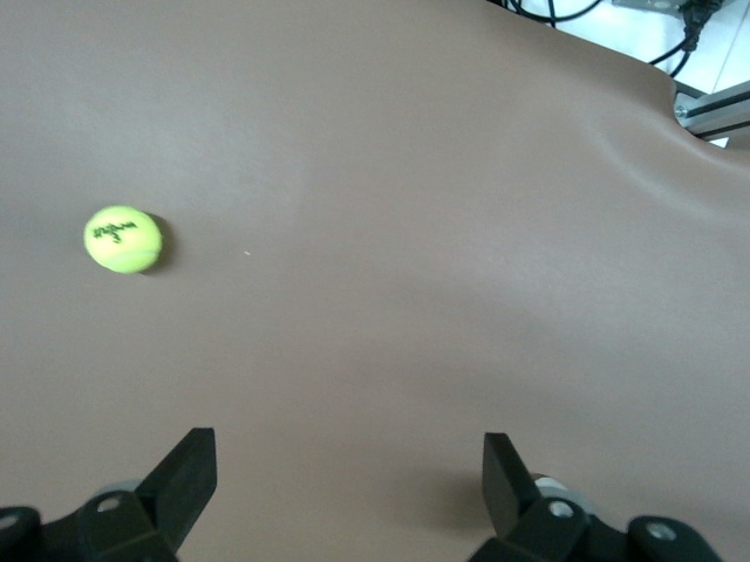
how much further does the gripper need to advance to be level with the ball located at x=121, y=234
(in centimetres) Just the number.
29.0
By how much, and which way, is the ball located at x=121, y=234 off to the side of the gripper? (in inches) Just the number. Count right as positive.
-9.6
